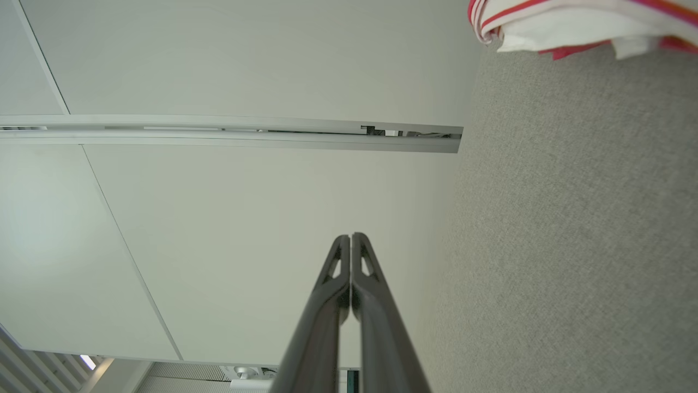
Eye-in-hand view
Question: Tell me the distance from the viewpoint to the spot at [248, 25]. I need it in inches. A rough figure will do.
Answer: 22 inches.

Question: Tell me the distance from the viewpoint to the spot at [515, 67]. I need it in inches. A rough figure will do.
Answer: 9 inches.

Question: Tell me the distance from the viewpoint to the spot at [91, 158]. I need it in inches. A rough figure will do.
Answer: 28 inches.

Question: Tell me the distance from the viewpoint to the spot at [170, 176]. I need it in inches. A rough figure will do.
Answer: 28 inches.

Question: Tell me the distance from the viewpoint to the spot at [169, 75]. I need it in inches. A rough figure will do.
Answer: 24 inches.

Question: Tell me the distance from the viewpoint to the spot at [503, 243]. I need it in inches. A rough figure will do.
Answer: 10 inches.

